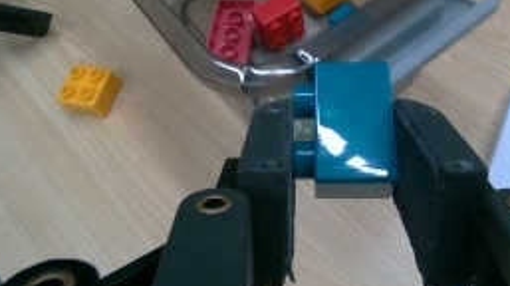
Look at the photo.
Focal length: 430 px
Please work out how wide the orange-yellow brick at (92, 86) is.
Approximately 3.7 cm.
Looking at this photo, what's the depth of the orange-yellow brick at (92, 86)?
Approximately 30.9 cm.
